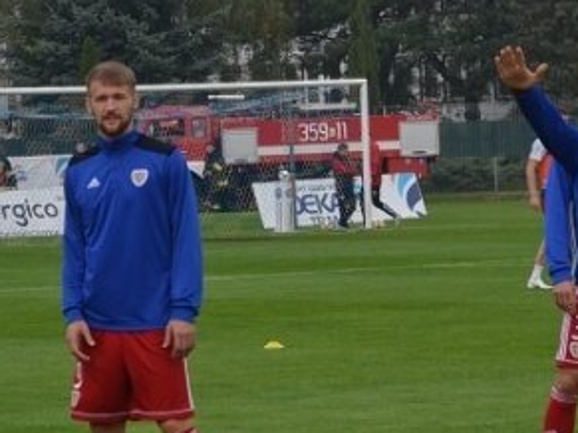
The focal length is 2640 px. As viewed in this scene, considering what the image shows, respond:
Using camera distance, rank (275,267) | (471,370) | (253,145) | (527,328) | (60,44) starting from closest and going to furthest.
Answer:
(471,370), (527,328), (275,267), (253,145), (60,44)

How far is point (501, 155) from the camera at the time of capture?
74.4m

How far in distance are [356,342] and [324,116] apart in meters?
29.1

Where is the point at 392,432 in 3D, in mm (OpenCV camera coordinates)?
(658, 1372, 16836)

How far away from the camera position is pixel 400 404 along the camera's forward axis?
1864cm

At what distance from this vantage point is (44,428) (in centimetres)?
1774

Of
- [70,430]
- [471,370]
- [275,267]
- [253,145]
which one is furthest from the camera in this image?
[253,145]

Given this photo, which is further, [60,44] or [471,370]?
[60,44]

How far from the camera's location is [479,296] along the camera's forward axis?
30276 millimetres

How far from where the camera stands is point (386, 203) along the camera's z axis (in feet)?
180

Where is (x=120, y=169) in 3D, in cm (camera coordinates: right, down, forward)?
(-71, -20, 1127)

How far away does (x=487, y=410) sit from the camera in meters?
18.0

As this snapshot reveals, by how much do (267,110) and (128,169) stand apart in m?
42.8

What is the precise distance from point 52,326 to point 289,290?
5509mm

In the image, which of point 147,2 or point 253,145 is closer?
point 253,145

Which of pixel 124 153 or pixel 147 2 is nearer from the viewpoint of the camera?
pixel 124 153

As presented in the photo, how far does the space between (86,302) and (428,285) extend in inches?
856

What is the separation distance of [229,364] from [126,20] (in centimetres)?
5116

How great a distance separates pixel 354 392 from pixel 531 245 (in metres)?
23.3

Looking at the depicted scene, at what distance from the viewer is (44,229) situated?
159 ft

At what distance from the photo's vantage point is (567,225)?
498 inches

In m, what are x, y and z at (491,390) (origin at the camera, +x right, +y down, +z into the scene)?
(1.49, 1.28, 19.38)

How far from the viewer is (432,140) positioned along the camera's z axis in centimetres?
5802
